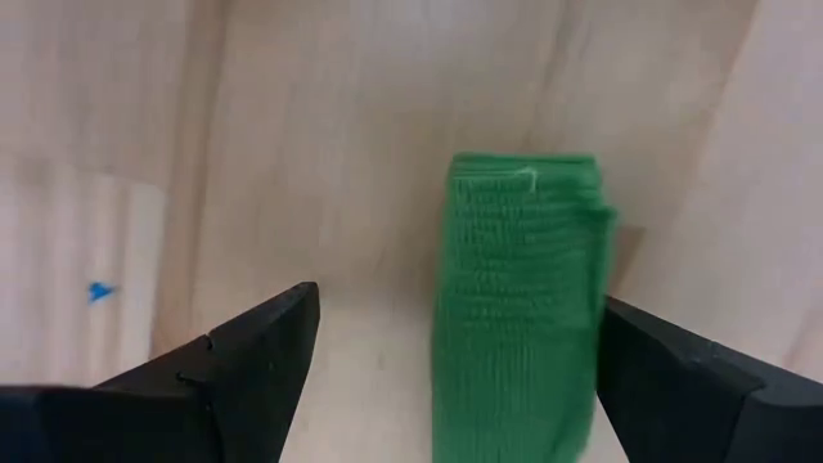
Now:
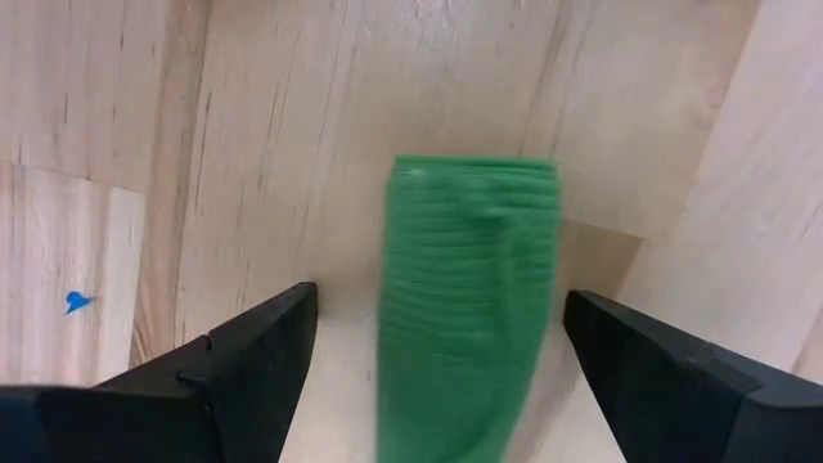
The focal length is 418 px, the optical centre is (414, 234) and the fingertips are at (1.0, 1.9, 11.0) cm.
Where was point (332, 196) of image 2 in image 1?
[346, 194]
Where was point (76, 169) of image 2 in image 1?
[97, 163]
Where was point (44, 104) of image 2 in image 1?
[66, 101]
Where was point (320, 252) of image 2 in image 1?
[337, 250]
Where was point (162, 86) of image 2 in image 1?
[182, 83]
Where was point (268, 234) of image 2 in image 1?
[283, 230]
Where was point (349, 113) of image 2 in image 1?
[361, 112]
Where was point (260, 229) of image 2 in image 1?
[275, 225]
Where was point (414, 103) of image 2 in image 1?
[424, 100]
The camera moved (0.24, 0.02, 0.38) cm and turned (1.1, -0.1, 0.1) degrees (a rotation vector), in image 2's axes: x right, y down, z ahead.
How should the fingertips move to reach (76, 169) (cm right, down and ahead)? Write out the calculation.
Same point in image 1: (97, 163)
Lens distortion: small
With the camera's turn undone = (97, 163) rotated by (-1.1, 0.1, -0.1) degrees = (99, 172)
Shift in x = 99 − 76 = 23 px
Pixels from centre = 99 − 414 = -315 px
Depth = (focal length × move right − pixels from centre × move ahead) / shift = (418 × 0.24 − (-315) × 0.38) / 23 = (100.32 − (-119.7)) / 23 = 220.02 / 23 = 9.6 cm
Right of the camera ≈ -7.9 cm
Down from the camera ≈ -1.5 cm
From the fingertips = (right, down, depth) − fingertips = (-7.9, -1.5, 9.6) − (1.0, 1.9, 11.0) = (-8.9, -3.4, -1.4) cm
Between the fingers? no
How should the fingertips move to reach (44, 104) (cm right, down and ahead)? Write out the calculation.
Same point in image 1: (66, 101)
Lens distortion: small
With the camera's turn undone = (66, 101) rotated by (-1.1, 0.1, -0.1) degrees = (69, 111)
Shift in x = 69 − 44 = 25 px
Pixels from centre = 69 − 414 = -345 px
Depth = (focal length × move right − pixels from centre × move ahead) / shift = (418 × 0.24 − (-345) × 0.38) / 25 = (100.32 − (-131.1)) / 25 = 231.42 / 25 = 9.3 cm
Right of the camera = (x − centre x) × depth / focal length = (44 − 414) × 9.3 / 418 = -8.2 cm
Down from the camera = (y − centre y) × depth / focal length = (104 − 234) × 9.3 / 418 = -2.9 cm
From the fingertips = (right, down, depth) − fingertips = (-8.2, -2.9, 9.3) − (1.0, 1.9, 11.0) = (-9.2, -4.8, -1.7) cm
Between the fingers? no
